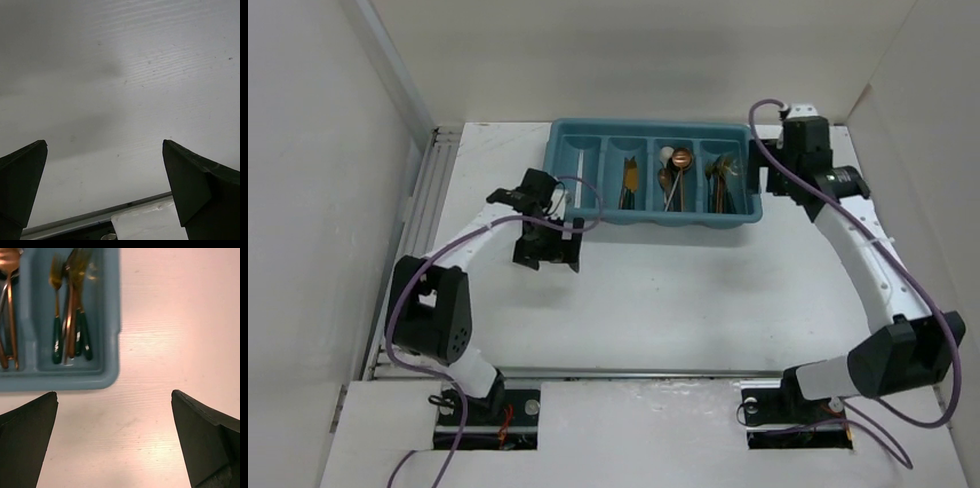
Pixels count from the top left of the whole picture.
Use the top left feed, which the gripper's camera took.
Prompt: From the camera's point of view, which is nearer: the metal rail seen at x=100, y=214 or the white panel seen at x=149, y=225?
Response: The metal rail sits closer.

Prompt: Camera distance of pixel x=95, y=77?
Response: About 7.1 in from the camera.

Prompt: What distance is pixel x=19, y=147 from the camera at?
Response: 8.1 in, roughly.

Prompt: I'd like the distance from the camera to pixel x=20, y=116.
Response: About 7.3 in.

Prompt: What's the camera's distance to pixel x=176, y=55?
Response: I'd estimate 7.3 in.

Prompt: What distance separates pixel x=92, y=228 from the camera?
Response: 13.5 in, roughly.

